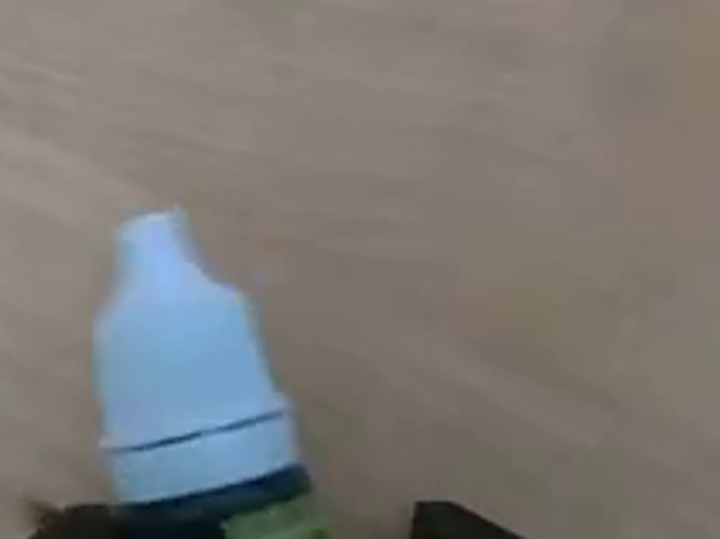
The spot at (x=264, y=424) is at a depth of 10.0 centimeters.
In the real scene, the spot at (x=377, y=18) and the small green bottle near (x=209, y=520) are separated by 4.8 centimeters, point to point.
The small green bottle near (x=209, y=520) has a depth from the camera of 9.4 centimeters.
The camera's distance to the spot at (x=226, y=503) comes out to 9.5 centimeters.
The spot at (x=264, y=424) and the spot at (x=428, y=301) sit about 1.9 centimeters from each other.
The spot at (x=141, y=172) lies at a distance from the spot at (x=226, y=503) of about 3.2 centimeters.
